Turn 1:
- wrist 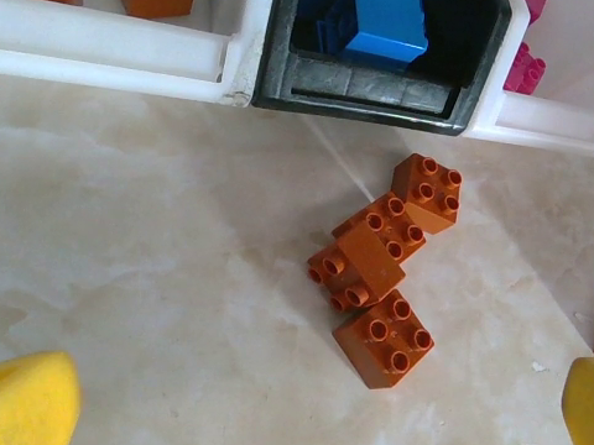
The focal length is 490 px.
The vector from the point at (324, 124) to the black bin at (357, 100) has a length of 3 cm.
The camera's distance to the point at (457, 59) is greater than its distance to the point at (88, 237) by 5 cm.
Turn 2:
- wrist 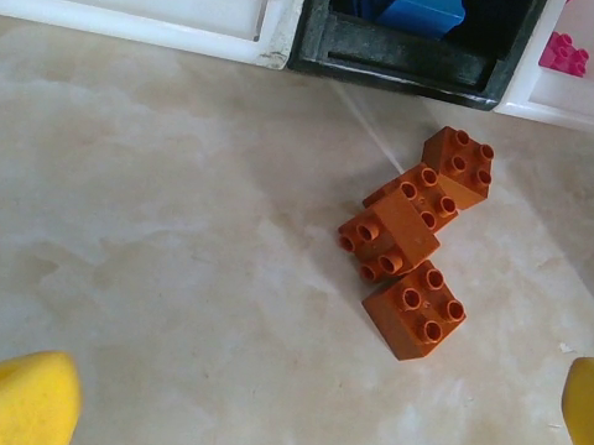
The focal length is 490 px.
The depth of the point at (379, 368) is 21 cm.
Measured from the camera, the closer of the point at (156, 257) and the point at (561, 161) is the point at (156, 257).
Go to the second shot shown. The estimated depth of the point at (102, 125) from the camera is 20 cm.
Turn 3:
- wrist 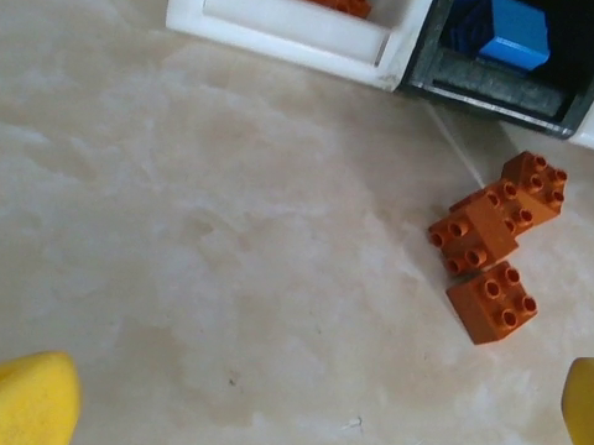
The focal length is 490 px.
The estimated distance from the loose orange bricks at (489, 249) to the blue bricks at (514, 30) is 13 cm.
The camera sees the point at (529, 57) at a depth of 26 cm.
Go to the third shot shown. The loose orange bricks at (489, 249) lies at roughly 23 cm from the camera.
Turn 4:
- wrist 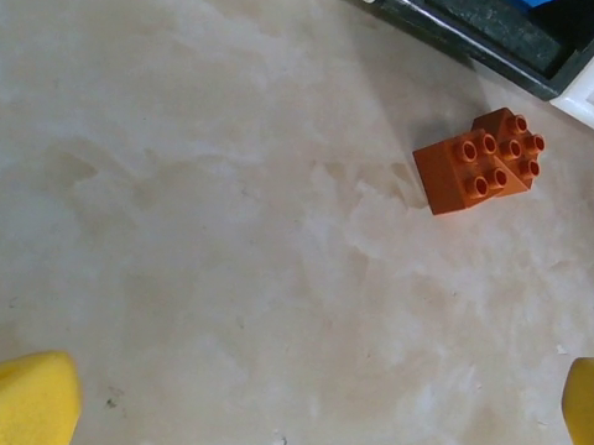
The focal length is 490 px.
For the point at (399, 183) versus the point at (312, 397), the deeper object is the point at (399, 183).
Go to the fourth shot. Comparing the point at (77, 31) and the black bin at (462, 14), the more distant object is the black bin at (462, 14).
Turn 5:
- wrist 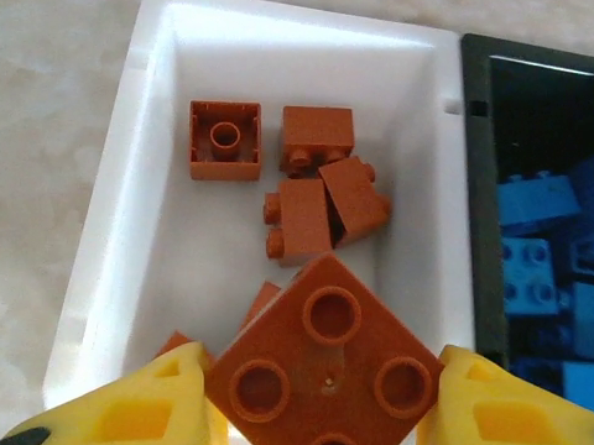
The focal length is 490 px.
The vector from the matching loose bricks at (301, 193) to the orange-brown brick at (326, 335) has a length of 12 cm.
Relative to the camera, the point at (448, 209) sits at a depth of 16 cm.
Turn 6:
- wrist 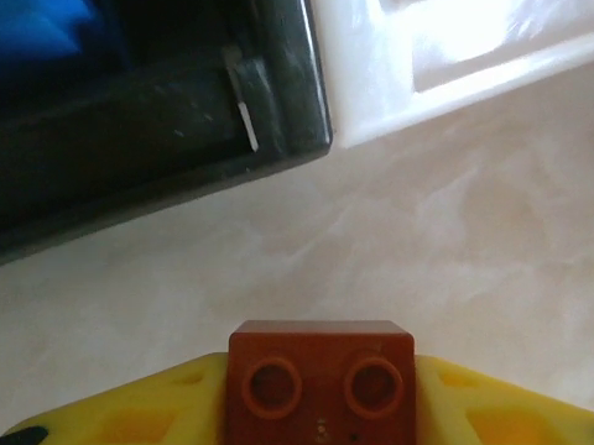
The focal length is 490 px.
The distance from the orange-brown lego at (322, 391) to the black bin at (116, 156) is 5 cm.
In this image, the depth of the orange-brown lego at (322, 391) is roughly 8 cm.
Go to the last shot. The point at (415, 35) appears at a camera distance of 8 cm.
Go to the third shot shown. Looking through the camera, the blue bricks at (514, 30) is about 26 cm away.
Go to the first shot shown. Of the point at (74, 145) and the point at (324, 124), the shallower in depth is the point at (74, 145).
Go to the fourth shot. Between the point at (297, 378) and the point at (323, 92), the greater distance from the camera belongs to the point at (323, 92).
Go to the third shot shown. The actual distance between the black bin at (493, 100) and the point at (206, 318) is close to 19 cm.
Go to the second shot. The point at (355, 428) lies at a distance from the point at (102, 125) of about 16 cm.
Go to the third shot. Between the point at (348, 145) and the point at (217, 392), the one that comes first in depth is the point at (217, 392).
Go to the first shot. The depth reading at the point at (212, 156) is 23 cm.
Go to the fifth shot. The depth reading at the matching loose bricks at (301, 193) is 20 cm.
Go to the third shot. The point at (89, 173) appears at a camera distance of 21 cm.
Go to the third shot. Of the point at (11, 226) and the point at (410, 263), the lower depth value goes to the point at (11, 226).
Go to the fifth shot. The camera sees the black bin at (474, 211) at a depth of 16 cm.
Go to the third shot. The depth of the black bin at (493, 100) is 27 cm.
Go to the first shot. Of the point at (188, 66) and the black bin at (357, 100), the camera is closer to the point at (188, 66).
